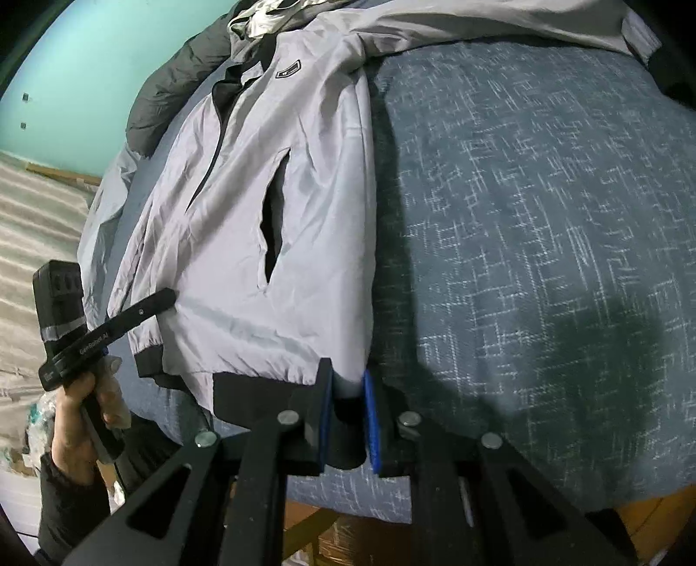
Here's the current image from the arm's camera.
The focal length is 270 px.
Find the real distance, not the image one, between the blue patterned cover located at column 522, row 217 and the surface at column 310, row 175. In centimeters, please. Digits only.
14.5
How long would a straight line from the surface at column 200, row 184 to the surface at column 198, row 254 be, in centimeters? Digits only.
16.6
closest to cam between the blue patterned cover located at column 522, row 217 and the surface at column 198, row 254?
blue patterned cover located at column 522, row 217
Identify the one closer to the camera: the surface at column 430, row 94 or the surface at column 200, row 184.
surface at column 430, row 94
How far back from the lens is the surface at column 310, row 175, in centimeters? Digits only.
18.1
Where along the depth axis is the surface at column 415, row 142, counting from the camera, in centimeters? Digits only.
16.1
